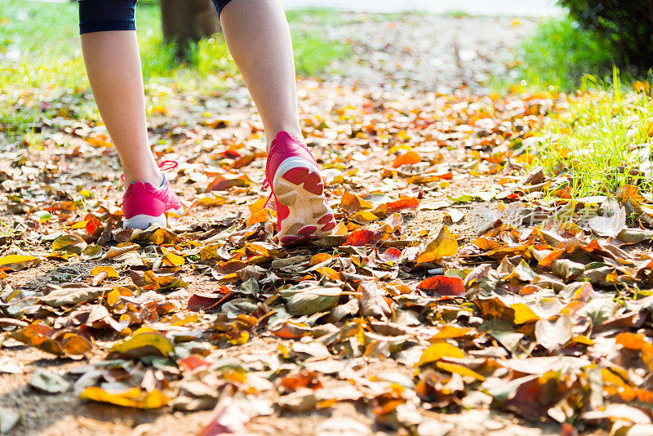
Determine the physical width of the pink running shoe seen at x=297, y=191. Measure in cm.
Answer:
8 cm
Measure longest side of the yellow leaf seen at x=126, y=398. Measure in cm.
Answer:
11 cm
